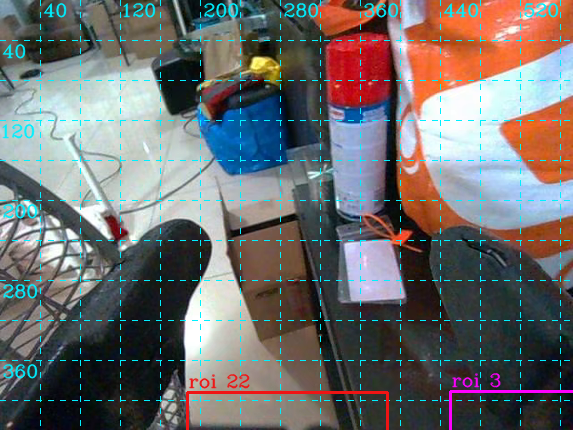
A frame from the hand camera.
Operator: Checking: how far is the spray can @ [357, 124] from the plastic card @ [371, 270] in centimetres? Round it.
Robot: 15
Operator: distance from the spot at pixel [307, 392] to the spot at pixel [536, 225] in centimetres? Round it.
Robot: 73
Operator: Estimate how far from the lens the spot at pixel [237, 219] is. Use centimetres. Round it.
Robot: 103
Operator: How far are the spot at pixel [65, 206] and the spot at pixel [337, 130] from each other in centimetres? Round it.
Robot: 27
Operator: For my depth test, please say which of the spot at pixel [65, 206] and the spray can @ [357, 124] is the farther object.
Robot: spray can @ [357, 124]
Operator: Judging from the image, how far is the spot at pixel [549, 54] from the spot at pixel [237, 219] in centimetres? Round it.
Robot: 87
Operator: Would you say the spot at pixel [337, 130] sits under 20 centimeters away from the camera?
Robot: No
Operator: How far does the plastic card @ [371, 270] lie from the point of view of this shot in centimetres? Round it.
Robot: 38
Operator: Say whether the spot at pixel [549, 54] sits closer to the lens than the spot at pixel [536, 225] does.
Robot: Yes
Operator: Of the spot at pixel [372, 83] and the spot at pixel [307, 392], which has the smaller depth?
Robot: spot at pixel [372, 83]
